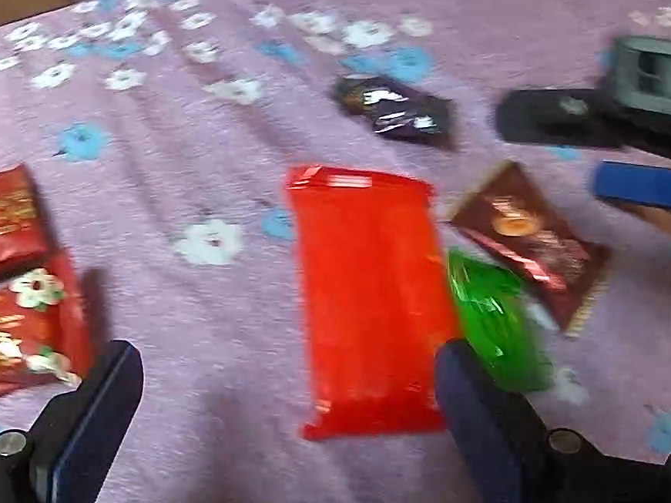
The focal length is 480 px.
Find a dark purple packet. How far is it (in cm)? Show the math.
Position in the image: (396, 95)
Opposite edges: (334, 87), (452, 133)
Size in the image = √((452 - 334)² + (133 - 87)²) = 127 px
Actual size ≈ 6.0 cm
Distance from the camera = focal length · actual size / size in the image = 480 · 6.0 / 127 = 22.7 cm
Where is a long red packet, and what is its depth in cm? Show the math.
Position in the image: (365, 300)
Opposite edges: (301, 303), (449, 294)
Size in the image = √((449 - 301)² + (303 - 294)²) = 148 px
Actual size ≈ 5.2 cm
Distance from the camera = focal length · actual size / size in the image = 480 · 5.2 / 148 = 16.9 cm
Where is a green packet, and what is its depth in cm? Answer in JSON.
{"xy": [496, 323], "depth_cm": 15.0}
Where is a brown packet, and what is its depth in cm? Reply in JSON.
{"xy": [535, 239], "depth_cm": 17.5}
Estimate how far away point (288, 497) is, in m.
0.132
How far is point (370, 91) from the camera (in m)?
0.216
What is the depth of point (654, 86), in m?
0.085
